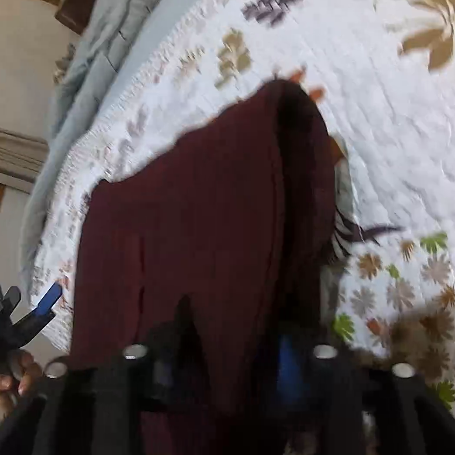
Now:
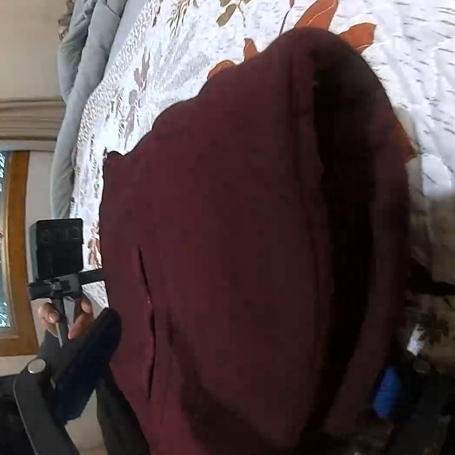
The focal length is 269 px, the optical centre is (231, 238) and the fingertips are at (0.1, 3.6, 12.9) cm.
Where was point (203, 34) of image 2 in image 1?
[202, 95]
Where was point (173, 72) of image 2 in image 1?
[172, 123]
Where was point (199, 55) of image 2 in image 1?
[197, 111]
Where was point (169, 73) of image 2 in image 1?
[168, 124]
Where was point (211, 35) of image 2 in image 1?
[209, 95]
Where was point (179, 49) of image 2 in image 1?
[179, 105]
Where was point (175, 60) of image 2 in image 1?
[174, 114]
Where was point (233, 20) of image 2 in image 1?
[229, 85]
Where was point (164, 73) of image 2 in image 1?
[163, 124]
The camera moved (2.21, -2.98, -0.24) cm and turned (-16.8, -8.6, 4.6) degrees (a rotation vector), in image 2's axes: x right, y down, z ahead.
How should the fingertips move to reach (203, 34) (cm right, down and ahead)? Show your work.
In image 1: (202, 95)
Lens distortion: too large to triangulate
Depth ≈ 17.9 cm
Right of the camera ≈ -2.4 cm
Down from the camera ≈ -17.3 cm
Offset = (right, down, depth) - fingertips = (-2.4, -17.3, 17.9) - (0.1, 3.6, 12.9) = (-2.5, -20.9, 5.0) cm
Between the fingers? no
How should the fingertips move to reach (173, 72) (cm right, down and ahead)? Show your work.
In image 1: (172, 123)
Lens distortion: too large to triangulate
Depth ≈ 23.0 cm
Right of the camera ≈ -5.9 cm
Down from the camera ≈ -16.8 cm
Offset = (right, down, depth) - fingertips = (-5.9, -16.8, 23.0) - (0.1, 3.6, 12.9) = (-6.0, -20.4, 10.1) cm
Between the fingers? no
